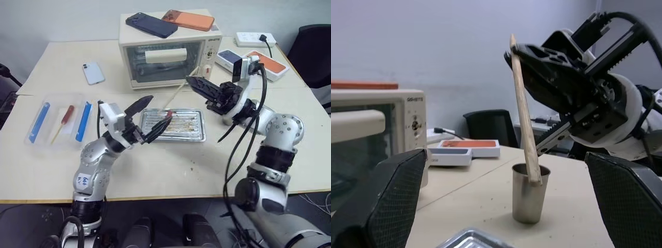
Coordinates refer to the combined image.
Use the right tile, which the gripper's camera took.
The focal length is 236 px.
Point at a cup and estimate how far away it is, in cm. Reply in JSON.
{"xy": [531, 193], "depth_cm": 36.3}
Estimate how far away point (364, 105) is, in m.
0.288
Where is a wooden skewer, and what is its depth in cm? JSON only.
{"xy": [525, 113], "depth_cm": 14.3}
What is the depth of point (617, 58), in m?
0.175
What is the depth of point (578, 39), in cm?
21.5
